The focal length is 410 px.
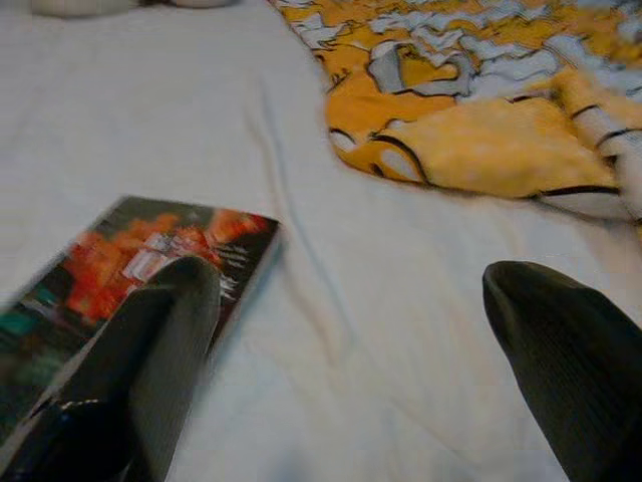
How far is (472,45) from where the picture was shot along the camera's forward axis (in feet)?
2.09

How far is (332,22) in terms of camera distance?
0.76 metres

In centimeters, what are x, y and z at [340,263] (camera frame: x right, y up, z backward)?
(1.4, -1.8, -28.9)

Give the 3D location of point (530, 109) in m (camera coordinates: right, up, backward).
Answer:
(0.200, 0.122, -0.389)

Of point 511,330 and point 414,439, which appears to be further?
point 414,439

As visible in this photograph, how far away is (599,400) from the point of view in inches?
2.47

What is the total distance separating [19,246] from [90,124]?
0.22 metres

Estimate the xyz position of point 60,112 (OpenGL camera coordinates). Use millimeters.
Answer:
(-312, 150, -487)

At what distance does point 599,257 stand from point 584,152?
0.09m

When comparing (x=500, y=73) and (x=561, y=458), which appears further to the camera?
(x=500, y=73)

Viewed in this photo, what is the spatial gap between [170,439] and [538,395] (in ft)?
0.23

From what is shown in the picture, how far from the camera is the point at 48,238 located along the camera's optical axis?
0.30m

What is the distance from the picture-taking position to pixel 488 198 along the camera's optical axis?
1.117 feet

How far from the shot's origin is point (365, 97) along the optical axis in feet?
1.53

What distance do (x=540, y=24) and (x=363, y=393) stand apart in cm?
80.1

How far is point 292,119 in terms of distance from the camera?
468mm

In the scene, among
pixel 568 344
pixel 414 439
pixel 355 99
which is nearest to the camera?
pixel 568 344

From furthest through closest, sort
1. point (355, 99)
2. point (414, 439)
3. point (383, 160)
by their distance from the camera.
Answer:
point (355, 99) > point (383, 160) > point (414, 439)

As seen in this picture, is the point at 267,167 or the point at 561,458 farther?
the point at 267,167

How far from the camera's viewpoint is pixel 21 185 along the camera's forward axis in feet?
1.20

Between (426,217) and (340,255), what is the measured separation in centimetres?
8.2

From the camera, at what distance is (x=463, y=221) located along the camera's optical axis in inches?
12.59

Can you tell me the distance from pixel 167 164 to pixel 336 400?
0.938 feet
